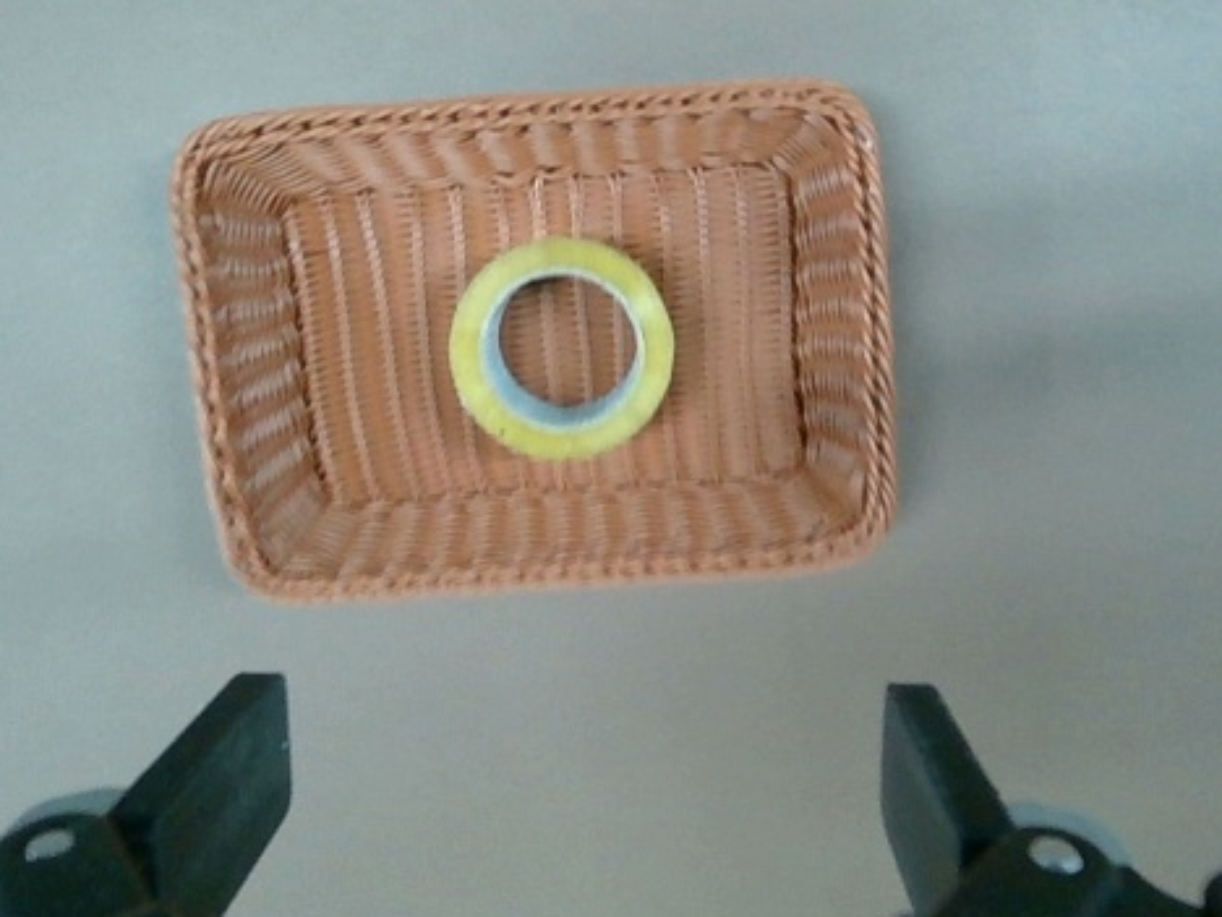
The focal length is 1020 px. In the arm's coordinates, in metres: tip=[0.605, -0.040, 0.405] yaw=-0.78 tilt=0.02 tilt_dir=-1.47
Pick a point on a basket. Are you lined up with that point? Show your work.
Basket: at (241, 372)
Going straight down, the gripper lands at: (622, 409)
Offset right in the picture ≈ -0.196 m
Offset up in the picture ≈ 0.021 m
Picture right, in the arm's axes = (cos(yaw), sin(yaw)) = (cos(-0.78), sin(-0.78)) = (0.711, -0.703)
Picture up, in the arm's axes = (-sin(yaw), cos(yaw)) = (0.703, 0.711)
Move = offset right × picture right + offset up × picture up = -0.196 × (0.711, -0.703) + 0.021 × (0.703, 0.711) = (-0.125, 0.153) m
Target = tip + move = (0.605, -0.040) + (-0.125, 0.153) = (0.480, 0.113) m
Length of the move = √((-0.125)² + 0.153²) = 0.198 m
Lined up (within 0.02 m)? 0.198 ≥ 0.02, so no
